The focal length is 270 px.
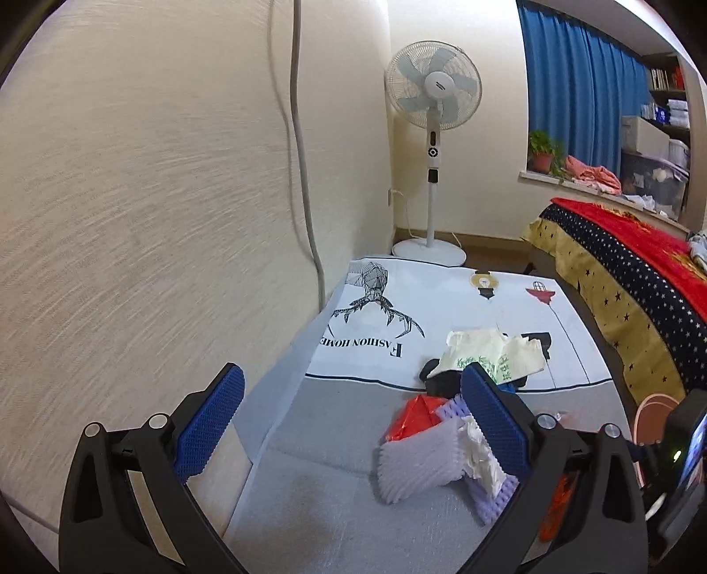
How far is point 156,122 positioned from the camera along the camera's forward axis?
9.9cm

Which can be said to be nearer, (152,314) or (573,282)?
(152,314)

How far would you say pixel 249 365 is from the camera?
229 millimetres

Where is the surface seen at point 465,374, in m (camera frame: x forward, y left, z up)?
(0.104, -0.046, -0.036)

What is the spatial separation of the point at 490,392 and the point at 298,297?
27.6 cm

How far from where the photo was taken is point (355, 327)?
429 millimetres

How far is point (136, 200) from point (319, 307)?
322 mm

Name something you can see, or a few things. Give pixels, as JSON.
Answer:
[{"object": "orange bag", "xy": [554, 507]}]

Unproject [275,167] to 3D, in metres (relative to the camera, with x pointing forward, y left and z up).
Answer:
(0.240, 0.077, 0.119)

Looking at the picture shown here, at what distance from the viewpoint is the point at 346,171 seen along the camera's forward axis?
0.486 meters

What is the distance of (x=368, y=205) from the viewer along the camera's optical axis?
74.6cm

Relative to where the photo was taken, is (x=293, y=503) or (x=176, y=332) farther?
(x=293, y=503)

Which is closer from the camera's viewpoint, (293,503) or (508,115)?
(293,503)

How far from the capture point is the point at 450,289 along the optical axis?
0.504 meters

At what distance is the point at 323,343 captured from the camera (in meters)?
0.399

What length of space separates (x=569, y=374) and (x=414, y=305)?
292 mm

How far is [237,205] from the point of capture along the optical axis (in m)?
0.194

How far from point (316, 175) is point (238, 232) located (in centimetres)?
18.2
